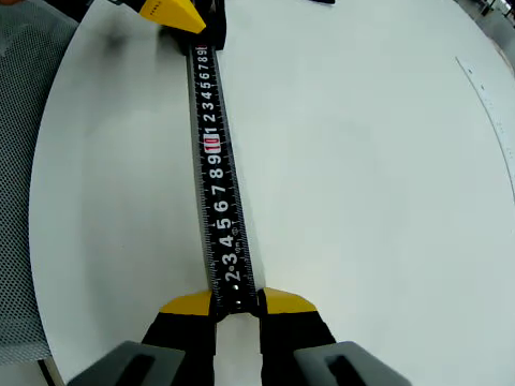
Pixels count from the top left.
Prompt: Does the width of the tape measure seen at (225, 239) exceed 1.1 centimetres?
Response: yes

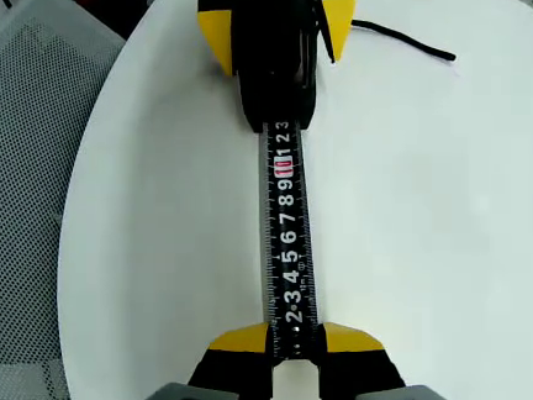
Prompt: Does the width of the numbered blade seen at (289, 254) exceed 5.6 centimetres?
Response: no

